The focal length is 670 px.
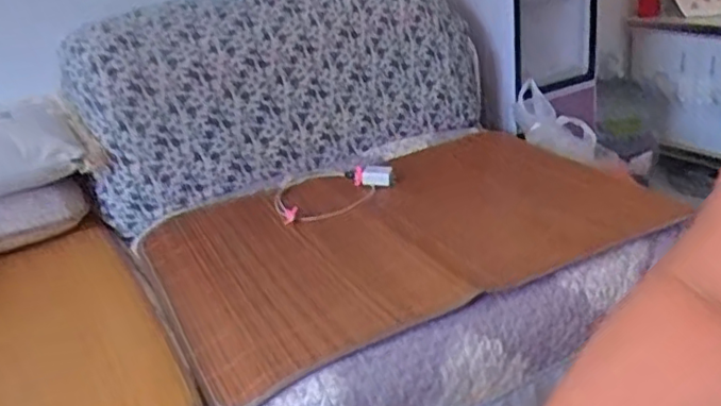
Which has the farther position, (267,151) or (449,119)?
(449,119)

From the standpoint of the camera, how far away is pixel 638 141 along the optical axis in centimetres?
221.6

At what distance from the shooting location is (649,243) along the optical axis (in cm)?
109.4

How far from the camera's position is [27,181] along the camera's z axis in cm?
126.3

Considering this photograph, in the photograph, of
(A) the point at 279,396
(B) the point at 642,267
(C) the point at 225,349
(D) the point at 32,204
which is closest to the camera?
(A) the point at 279,396

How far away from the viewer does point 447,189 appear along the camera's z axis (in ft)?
4.686

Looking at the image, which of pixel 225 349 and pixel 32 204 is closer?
pixel 225 349

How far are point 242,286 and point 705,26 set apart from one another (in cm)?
186.4

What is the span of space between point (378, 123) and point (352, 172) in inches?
6.91

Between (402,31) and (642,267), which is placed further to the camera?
(402,31)

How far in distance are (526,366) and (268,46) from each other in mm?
881

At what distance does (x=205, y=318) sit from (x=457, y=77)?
0.918 meters

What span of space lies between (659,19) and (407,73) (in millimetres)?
1132

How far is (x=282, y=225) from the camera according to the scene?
126.3 centimetres

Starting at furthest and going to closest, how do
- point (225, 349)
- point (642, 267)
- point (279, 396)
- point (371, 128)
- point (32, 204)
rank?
point (371, 128) → point (32, 204) → point (642, 267) → point (225, 349) → point (279, 396)

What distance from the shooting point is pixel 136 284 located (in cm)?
113.1

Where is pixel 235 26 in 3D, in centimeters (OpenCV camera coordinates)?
(-27.9, -39.6, 150.0)

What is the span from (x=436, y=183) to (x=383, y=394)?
2.112 feet

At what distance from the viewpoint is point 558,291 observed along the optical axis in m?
1.029

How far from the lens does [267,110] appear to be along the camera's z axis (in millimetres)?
1445

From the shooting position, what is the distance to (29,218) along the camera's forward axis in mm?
1288

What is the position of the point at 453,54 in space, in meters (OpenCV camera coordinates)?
(0.228, -0.363, 1.641)

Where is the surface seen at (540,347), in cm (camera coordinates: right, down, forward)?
(26.9, 21.5, 100.0)
